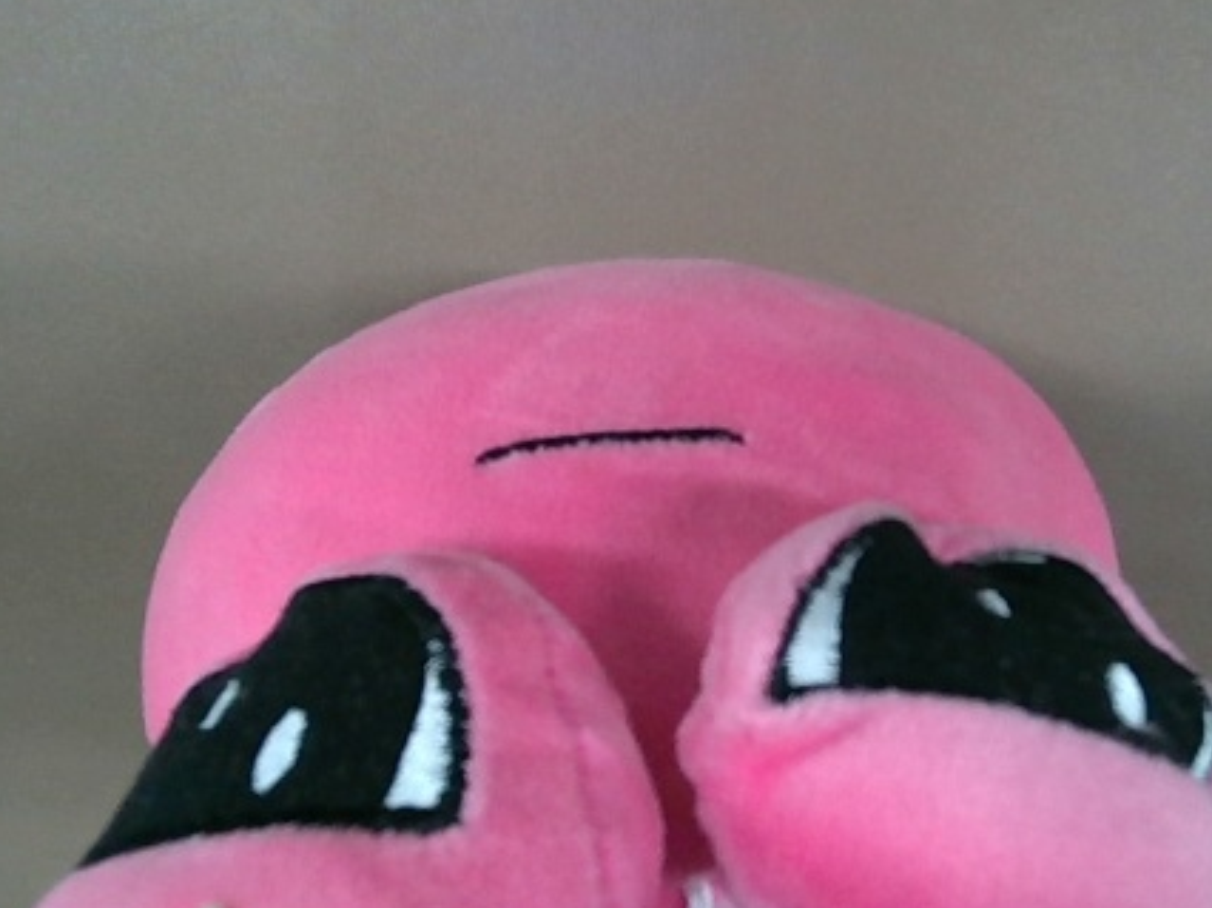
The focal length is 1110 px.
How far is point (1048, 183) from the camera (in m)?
0.25
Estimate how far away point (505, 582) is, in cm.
14.2
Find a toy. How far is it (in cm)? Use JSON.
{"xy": [615, 590], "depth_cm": 16.6}
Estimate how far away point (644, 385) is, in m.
0.18
